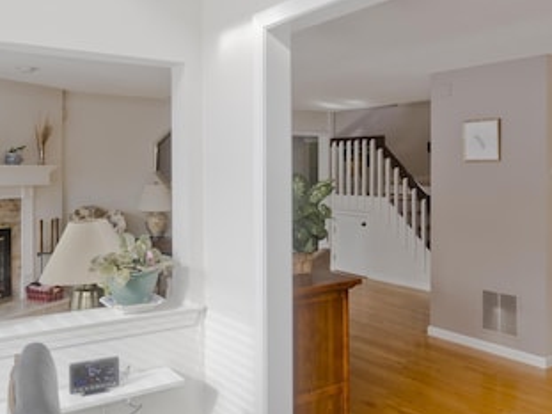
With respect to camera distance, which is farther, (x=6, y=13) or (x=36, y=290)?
(x=36, y=290)

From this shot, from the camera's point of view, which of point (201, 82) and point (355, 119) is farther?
point (355, 119)

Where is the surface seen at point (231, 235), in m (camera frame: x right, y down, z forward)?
(-0.18, 0.11, 2.47)

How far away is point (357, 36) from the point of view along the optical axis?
3.79m

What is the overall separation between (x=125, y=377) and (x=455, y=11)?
2.47 meters

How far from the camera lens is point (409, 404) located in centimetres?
380

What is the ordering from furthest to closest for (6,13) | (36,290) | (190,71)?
(36,290)
(190,71)
(6,13)

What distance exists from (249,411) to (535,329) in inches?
114

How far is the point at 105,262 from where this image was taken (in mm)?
2505

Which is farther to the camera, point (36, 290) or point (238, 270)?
point (36, 290)

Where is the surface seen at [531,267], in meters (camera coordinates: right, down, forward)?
(1.94, 0.45, 4.45)

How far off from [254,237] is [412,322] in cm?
383

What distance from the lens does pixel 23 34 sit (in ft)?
7.37

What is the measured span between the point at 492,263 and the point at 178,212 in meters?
3.01

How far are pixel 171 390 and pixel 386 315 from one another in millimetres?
3742

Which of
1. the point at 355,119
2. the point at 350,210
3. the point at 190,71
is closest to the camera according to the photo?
the point at 190,71

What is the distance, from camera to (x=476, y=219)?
486cm

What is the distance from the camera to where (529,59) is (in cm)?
434

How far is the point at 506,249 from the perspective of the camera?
4.62 metres

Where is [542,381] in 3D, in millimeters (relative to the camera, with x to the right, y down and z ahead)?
(1877, 1218, 4164)

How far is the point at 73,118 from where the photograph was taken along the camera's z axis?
6331 mm

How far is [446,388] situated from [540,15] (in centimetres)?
248

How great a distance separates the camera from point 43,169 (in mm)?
5806
